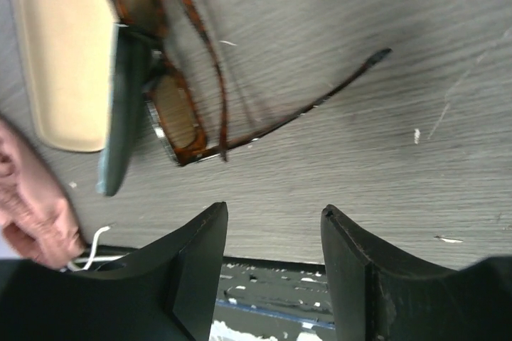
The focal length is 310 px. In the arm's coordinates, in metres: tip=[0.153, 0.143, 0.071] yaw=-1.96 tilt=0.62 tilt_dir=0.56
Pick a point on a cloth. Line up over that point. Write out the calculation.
Cloth: at (25, 204)
Where the gripper would land: (322, 159)
Offset right in the picture ~ -0.401 m
Offset up in the picture ~ -0.152 m
Picture right, in the arm's axes = (cos(yaw), sin(yaw)) = (cos(-1.96), sin(-1.96)) = (-0.379, -0.925)
Picture up, in the arm's axes = (-sin(yaw), cos(yaw)) = (0.925, -0.379)
Move = offset right * picture right + offset up * picture up = -0.401 * (-0.379, -0.925) + (-0.152) * (0.925, -0.379) = (0.011, 0.429) m
Goal = tip + move = (0.153, 0.143) + (0.011, 0.429) = (0.164, 0.572) m
Distance to move = sqrt(0.011**2 + 0.429**2) = 0.429 m
Lined up to begin with (within 0.02 m)? 0.429 >= 0.02, so no
